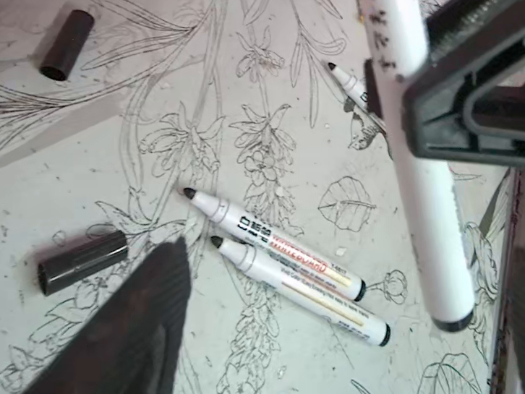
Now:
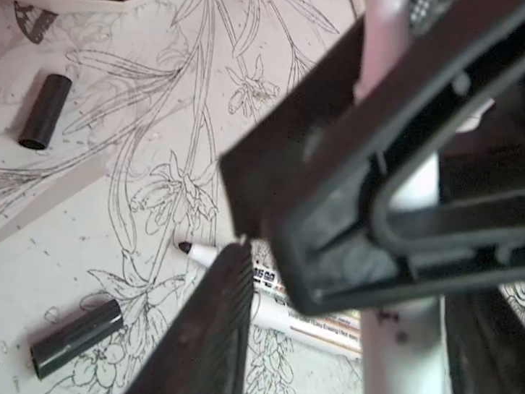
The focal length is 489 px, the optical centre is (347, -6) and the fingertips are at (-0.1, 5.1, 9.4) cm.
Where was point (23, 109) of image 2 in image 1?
[47, 39]
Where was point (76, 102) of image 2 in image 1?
[96, 41]
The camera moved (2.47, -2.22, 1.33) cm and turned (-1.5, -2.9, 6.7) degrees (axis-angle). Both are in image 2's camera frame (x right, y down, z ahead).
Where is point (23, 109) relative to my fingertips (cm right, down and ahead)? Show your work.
Match in image 1: (47, 39)
Lens distortion: small
With the camera's turn undone = (47, 39) rotated by (1.5, 2.9, -6.7) degrees = (87, 57)
Disparity in x = 87 - 23 = 64 px
Pixels from centre = 87 - 347 = -260 px
Depth = (focal length × move right - pixels from centre × move ahead) / disparity = (489 × 2.47 - (-260) × 1.33) / 64 = (1207.83 - (-345.8)) / 64 = 1553.63 / 64 = 24.3 cm
Right of the camera ≈ -16.0 cm
Down from the camera ≈ 5.4 cm
From the fingertips = (right, down, depth) - fingertips = (-16.0, 5.4, 24.3) - (-0.1, 5.1, 9.4) = (-15.9, 0.3, 14.9) cm
Between the fingers? no
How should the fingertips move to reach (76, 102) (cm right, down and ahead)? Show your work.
Match in image 1: (96, 41)
Lens distortion: small
With the camera's turn undone = (96, 41) rotated by (1.5, 2.9, -6.7) degrees = (133, 54)
Disparity in x = 133 - 76 = 57 px
Pixels from centre = 133 - 347 = -214 px
Depth = (focal length × move right - pixels from centre × move ahead) / disparity = (489 × 2.47 - (-214) × 1.33) / 57 = (1207.83 - (-284.62)) / 57 = 1492.45 / 57 = 26.2 cm
Right of the camera ≈ -14.4 cm
Down from the camera ≈ 5.4 cm
From the fingertips = (right, down, depth) - fingertips = (-14.4, 5.4, 26.2) - (-0.1, 5.1, 9.4) = (-14.3, 0.3, 16.8) cm
Between the fingers? no
